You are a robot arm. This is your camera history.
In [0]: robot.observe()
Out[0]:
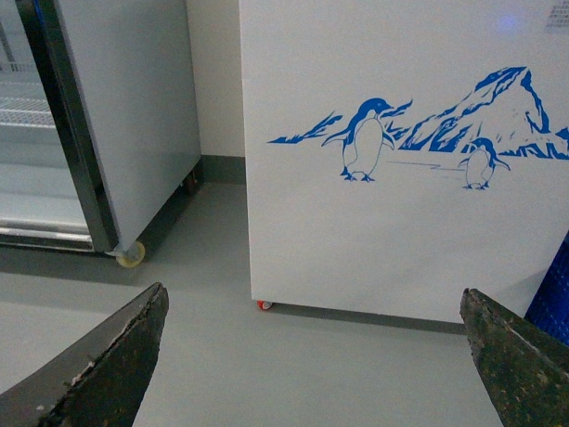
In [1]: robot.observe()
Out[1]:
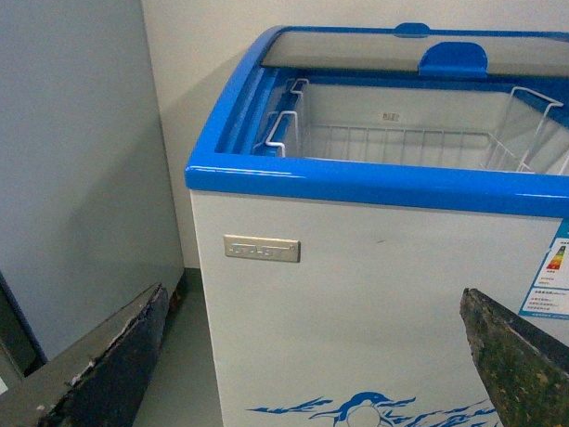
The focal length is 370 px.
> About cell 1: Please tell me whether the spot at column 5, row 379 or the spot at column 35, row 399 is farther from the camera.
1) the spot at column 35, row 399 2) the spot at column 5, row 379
2) the spot at column 5, row 379
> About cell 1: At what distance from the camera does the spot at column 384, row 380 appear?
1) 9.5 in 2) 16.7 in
2) 16.7 in
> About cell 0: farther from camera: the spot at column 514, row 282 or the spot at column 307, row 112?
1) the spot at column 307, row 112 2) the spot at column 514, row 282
2) the spot at column 514, row 282
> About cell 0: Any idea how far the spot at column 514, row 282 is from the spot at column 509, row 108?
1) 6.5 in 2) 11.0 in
2) 11.0 in
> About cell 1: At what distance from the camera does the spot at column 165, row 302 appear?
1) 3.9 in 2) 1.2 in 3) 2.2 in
1) 3.9 in
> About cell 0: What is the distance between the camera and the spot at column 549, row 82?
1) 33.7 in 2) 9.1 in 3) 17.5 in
3) 17.5 in
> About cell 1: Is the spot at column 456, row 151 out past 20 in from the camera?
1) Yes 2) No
1) Yes
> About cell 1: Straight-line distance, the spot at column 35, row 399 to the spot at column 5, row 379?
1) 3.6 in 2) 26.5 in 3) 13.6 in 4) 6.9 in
2) 26.5 in
